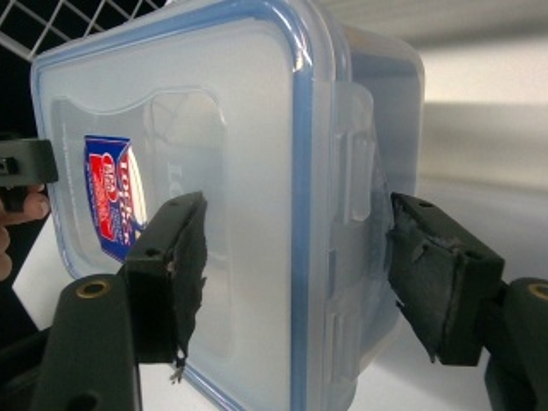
<question>Can you tell how far the surface at <322, 48> is from the camera? Tell me briefly.</question>
<answer>Around 7.1 cm.</answer>
<question>Tell me the distance between the camera and the surface at <247, 105>. Answer in a sentence.</question>
<answer>The camera is 8.3 cm from the surface at <247, 105>.</answer>
<question>Next: the surface at <435, 389> or the surface at <309, 201>, which is closer to the camera? Tell me briefly.</question>
<answer>Should be the surface at <309, 201>.</answer>
<question>Next, the distance between the surface at <309, 201> and the surface at <322, 48>. Tell me briefly.</question>
<answer>About 2.9 cm.</answer>
<question>How far is the surface at <113, 290> from the surface at <456, 252>? Tell me briefly.</question>
<answer>About 6.4 cm.</answer>
<question>Has the surface at <456, 252> got more than 5 cm of space between it and the camera? True or false?</question>
<answer>True</answer>
<question>Work out how far the surface at <435, 389> is from the surface at <353, 137>. Tell me briefly.</question>
<answer>Straight line: 14.7 cm.</answer>
